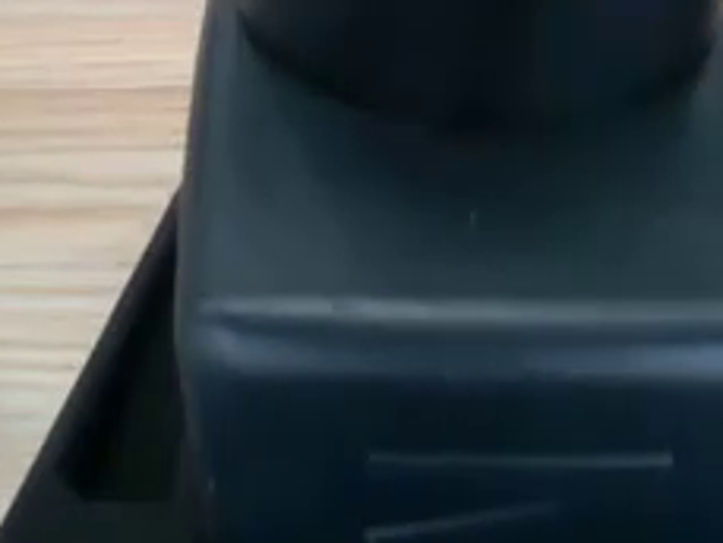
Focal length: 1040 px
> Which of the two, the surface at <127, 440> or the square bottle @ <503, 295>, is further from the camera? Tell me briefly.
The surface at <127, 440>, I'd say.
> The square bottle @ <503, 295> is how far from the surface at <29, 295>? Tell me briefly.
Somewhere around 17.6 centimetres.
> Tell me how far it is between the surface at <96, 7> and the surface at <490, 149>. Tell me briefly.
Close to 25.6 centimetres.
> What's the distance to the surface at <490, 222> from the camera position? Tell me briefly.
Maybe 6.1 centimetres.
